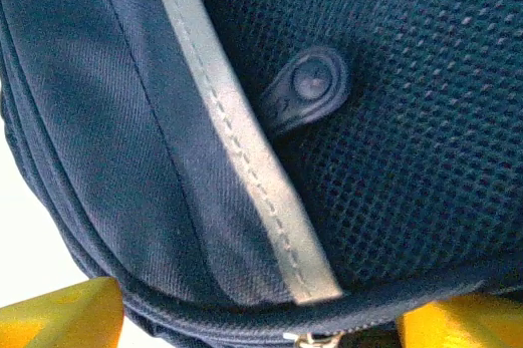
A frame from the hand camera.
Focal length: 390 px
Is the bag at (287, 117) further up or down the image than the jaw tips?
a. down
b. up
b
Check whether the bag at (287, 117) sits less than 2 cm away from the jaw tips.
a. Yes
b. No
b
